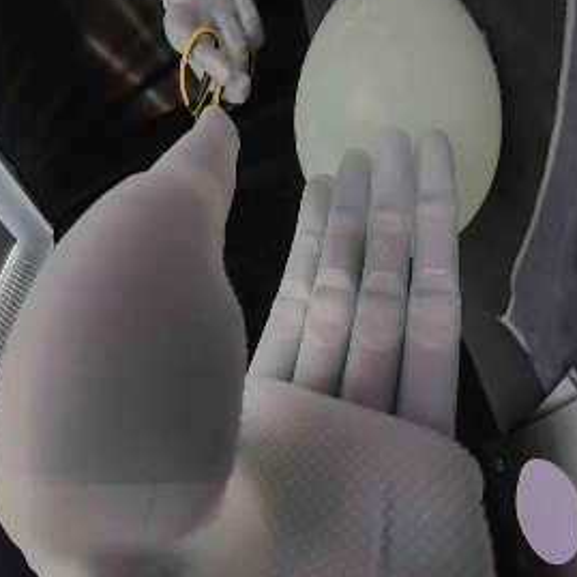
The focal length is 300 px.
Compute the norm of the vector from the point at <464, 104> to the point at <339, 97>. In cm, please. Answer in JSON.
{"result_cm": 7.7}
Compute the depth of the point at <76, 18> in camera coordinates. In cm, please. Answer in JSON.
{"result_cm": 73.8}
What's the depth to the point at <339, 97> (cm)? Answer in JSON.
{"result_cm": 16.1}
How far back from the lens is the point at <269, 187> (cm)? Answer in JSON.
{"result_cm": 106.8}
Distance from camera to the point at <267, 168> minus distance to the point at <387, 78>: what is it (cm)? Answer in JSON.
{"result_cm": 97.7}
